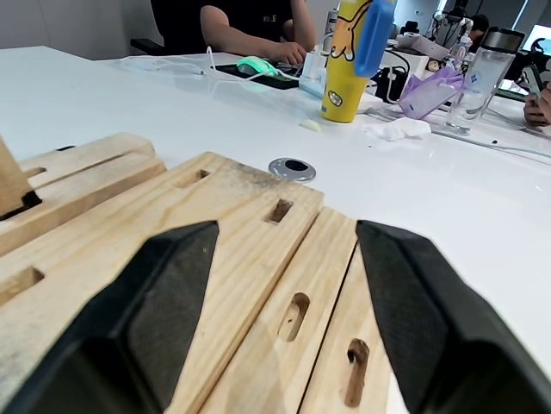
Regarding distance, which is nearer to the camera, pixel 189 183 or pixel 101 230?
pixel 101 230

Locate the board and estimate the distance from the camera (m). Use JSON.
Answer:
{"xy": [323, 319], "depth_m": 0.141}

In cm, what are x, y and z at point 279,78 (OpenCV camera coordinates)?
(0.2, -38.2, 71.1)

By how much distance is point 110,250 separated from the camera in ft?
0.513

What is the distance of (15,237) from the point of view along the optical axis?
0.156m

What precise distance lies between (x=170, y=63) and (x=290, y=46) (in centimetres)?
40.3

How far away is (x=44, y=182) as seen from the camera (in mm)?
194

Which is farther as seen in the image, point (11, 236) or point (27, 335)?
point (11, 236)

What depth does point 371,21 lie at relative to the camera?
1.283 ft

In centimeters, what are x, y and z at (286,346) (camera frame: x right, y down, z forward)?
(0.4, 6.1, 12.6)

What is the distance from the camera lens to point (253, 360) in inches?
4.68

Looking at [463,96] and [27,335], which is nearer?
[27,335]

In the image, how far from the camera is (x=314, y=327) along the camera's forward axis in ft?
0.448

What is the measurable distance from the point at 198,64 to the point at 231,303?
0.806 meters

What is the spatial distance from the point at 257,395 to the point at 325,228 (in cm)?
12.5

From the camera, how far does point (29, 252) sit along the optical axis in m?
0.148

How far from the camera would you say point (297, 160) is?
0.343 meters

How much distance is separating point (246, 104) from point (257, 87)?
0.502 feet
